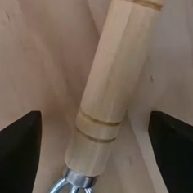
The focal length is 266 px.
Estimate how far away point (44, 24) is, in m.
0.103
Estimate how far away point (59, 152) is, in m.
0.114
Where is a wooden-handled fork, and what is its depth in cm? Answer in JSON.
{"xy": [113, 85], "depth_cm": 9.2}
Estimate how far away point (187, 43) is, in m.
0.101
